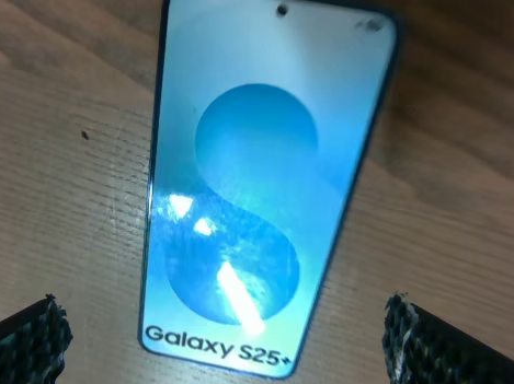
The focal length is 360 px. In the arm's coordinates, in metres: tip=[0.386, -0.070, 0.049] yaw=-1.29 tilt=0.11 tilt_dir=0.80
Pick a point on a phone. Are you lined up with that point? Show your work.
Phone: pixel (274, 66)
Spot straight below the gripper: (232, 242)
Gap right in the picture: about 0.012 m
Gap up in the picture: about 0.064 m
Picture right, in the arm's axes = (cos(yaw), sin(yaw)) = (cos(-1.29), sin(-1.29)) = (0.277, -0.961)
Picture up, in the arm's axes = (-sin(yaw), cos(yaw)) = (0.961, 0.277)
Move = gap right * picture right + gap up * picture up = 0.012 * (0.277, -0.961) + 0.064 * (0.961, 0.277) = (0.065, 0.006) m
Goal = tip + move = (0.386, -0.070) + (0.065, 0.006) = (0.451, -0.064) m
Distance to move = sqrt(0.065^2 + 0.006^2) = 0.065 m
Lined up (within 0.02 m)? 0.065 >= 0.02, so no
